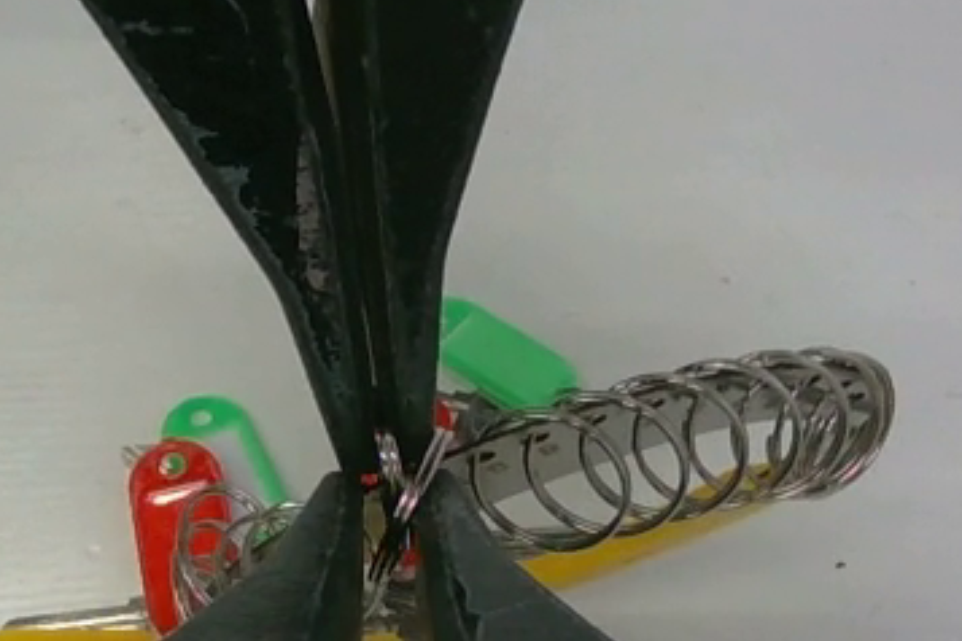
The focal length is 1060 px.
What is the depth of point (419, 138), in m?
0.101
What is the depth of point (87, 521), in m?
0.250
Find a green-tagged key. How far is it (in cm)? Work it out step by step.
Location: (507, 367)
Edges: (480, 390), (517, 330)
Span in pixels = √((517 - 480)² + (390 - 330)²) = 70 px
Physical span ≈ 1.8 cm
Depth = focal length · physical span / span in pixels = 1060 · 1.8 / 70 = 27.3 cm
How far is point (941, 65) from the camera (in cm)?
36.3
